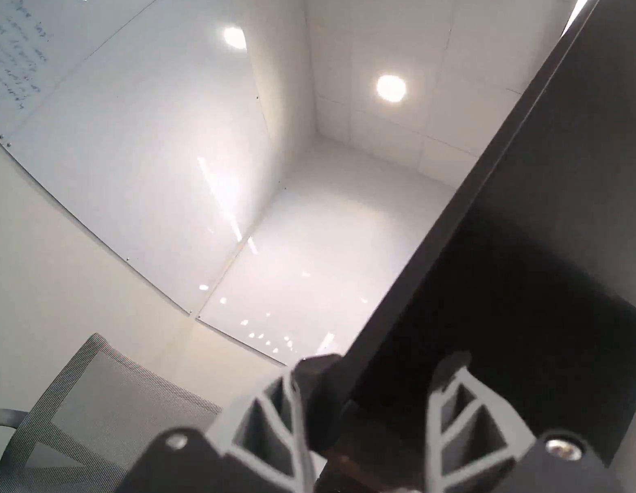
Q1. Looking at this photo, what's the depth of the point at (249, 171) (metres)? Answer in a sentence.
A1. From the viewpoint of this photo, the point at (249, 171) is 2.66 m away.

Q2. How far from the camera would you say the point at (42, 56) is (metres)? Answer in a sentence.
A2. The point at (42, 56) lies at roughly 1.17 m from the camera.

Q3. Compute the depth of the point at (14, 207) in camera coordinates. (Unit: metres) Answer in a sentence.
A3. The depth of the point at (14, 207) is 1.29 m.

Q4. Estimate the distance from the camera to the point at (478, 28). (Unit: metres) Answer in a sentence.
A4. The point at (478, 28) appears at a camera distance of 1.94 m.

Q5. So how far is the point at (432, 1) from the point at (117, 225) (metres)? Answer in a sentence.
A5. The distance from the point at (432, 1) to the point at (117, 225) is 1.91 m.

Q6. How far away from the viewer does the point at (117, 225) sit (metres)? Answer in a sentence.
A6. In this image, the depth of the point at (117, 225) is roughly 1.79 m.

